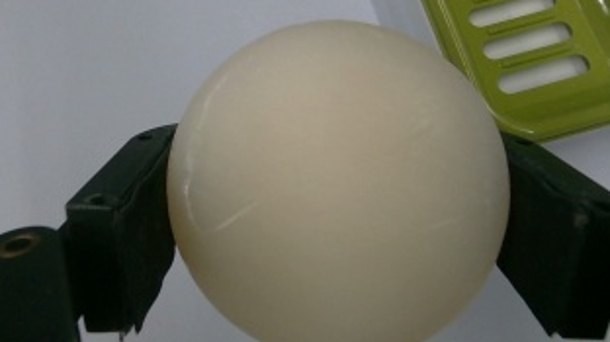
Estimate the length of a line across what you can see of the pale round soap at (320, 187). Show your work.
True span ≈ 6.4 cm
Opposite edges: (169, 187), (507, 187)
Apparent span = 507 − 169 = 338 px
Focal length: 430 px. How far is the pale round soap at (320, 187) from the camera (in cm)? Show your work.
Distance from the camera = focal length × true span ÷ apparent span = 430 × 6.4 ÷ 338 = 8.1 cm
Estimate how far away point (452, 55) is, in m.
0.169
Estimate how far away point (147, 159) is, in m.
0.081
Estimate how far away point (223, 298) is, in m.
0.078
